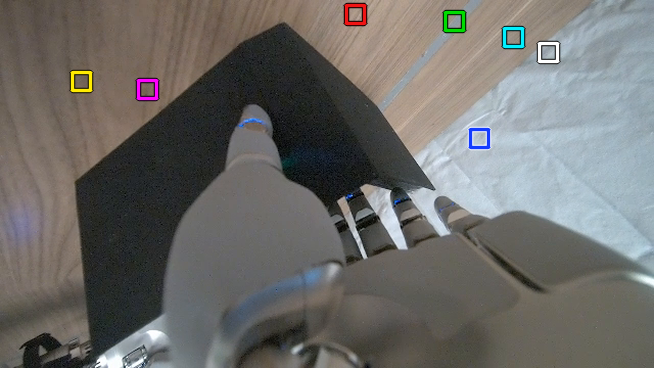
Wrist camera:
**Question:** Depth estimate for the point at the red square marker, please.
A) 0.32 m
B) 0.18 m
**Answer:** B

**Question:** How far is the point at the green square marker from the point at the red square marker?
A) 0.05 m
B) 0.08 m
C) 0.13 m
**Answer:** C

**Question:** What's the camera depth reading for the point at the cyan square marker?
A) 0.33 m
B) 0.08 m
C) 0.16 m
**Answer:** A

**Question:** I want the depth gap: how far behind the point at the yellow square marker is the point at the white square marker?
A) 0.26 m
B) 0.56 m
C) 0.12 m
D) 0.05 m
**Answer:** A

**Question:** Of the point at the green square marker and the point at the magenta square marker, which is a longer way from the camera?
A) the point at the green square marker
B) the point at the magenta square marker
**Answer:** A

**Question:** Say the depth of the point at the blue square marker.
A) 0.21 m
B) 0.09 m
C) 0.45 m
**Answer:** C

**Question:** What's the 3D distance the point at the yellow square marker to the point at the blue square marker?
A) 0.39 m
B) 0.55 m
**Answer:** B

